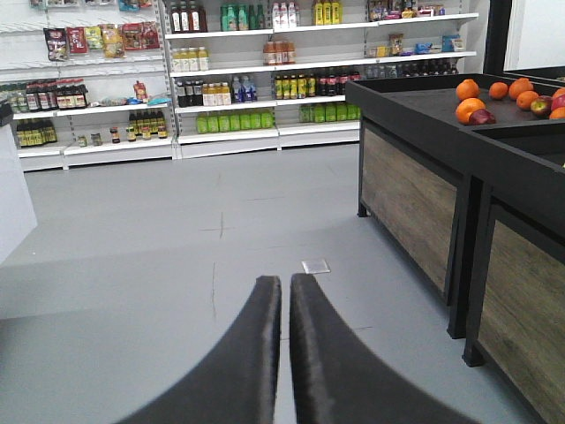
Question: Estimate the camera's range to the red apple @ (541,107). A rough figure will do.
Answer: The red apple @ (541,107) sits 64 inches from the camera.

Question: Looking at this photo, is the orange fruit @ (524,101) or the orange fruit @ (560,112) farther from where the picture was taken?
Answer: Comparing the orange fruit @ (524,101) with the orange fruit @ (560,112), the object at greater depth is the orange fruit @ (524,101).

